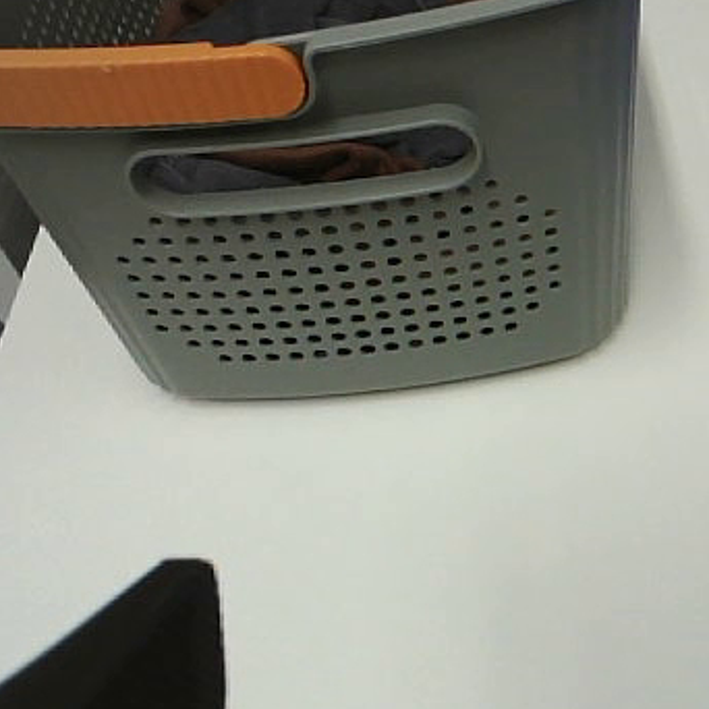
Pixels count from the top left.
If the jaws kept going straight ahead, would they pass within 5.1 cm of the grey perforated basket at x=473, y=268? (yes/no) yes
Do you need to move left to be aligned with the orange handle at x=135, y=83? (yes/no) yes
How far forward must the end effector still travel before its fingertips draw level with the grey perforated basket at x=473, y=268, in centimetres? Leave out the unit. 28.8
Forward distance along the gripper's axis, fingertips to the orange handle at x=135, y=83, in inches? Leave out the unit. 8.6
